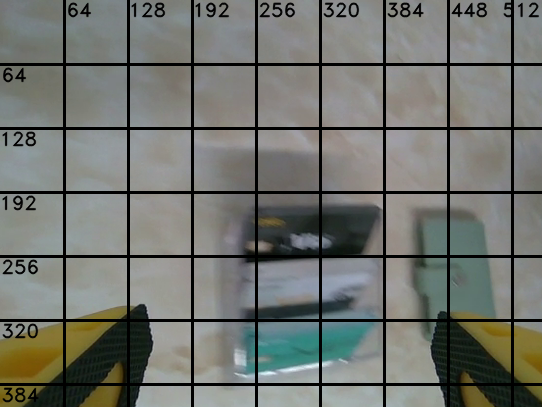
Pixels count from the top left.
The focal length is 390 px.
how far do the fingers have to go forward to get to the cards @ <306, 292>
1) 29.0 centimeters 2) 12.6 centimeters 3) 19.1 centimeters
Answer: 2)
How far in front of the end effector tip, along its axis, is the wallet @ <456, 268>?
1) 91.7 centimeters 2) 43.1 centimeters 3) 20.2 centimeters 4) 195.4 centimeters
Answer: 3)
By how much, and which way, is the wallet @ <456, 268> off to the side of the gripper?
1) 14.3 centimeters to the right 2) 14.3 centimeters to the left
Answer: 1)
